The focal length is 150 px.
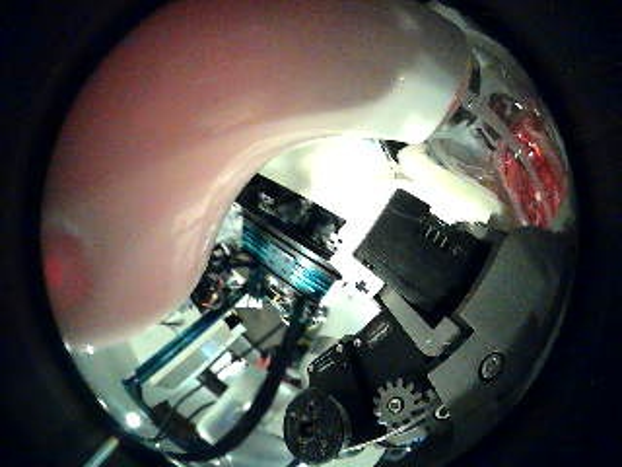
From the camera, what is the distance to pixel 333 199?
13.03 inches

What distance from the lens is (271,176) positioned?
388 millimetres

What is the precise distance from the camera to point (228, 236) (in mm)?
438

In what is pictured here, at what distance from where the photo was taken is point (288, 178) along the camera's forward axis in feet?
1.196

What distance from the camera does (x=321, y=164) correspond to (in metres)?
0.313

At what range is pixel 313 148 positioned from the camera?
307 mm

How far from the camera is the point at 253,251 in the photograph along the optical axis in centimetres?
46.1

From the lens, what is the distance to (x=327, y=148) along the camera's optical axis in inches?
11.54

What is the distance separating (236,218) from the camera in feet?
1.409

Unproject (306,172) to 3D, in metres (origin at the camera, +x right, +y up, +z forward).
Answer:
(-0.008, 0.138, 0.337)
